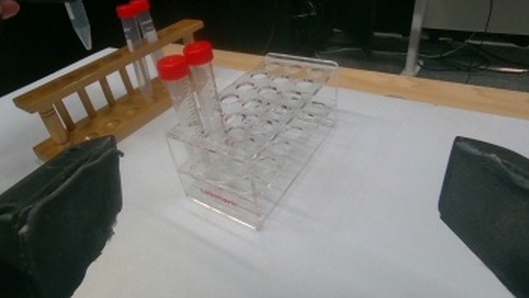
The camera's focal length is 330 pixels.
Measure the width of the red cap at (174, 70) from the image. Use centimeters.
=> 2.0
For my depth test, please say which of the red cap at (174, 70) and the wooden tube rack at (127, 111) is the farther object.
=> wooden tube rack
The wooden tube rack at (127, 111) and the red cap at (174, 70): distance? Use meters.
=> 0.216
